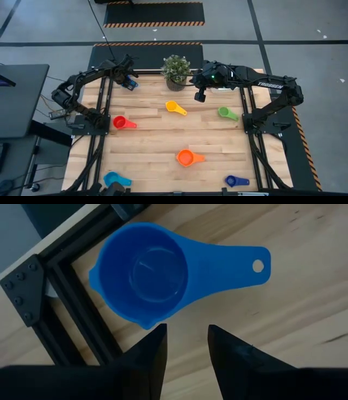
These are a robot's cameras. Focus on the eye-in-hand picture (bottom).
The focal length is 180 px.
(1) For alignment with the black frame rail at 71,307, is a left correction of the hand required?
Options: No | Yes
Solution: Yes
